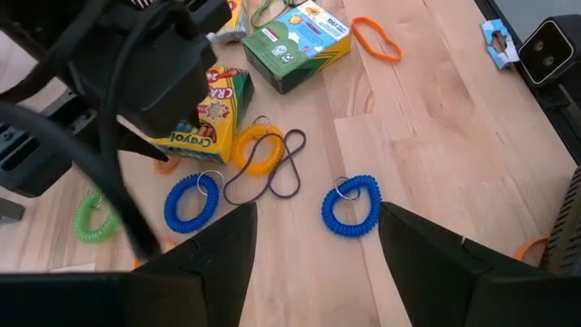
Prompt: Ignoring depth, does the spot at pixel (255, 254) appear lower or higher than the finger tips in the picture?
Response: In the picture, the spot at pixel (255, 254) appears lower than the finger tips.

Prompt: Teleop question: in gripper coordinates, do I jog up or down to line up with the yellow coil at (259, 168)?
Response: Move down.

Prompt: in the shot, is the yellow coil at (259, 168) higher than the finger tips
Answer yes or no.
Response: Yes.

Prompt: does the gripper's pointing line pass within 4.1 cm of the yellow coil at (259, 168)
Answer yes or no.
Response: No

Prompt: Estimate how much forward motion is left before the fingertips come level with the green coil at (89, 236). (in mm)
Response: Something like 128 mm.

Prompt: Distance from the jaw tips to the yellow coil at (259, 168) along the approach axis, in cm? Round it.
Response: 16 cm or so.

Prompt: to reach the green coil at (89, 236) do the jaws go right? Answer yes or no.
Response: No

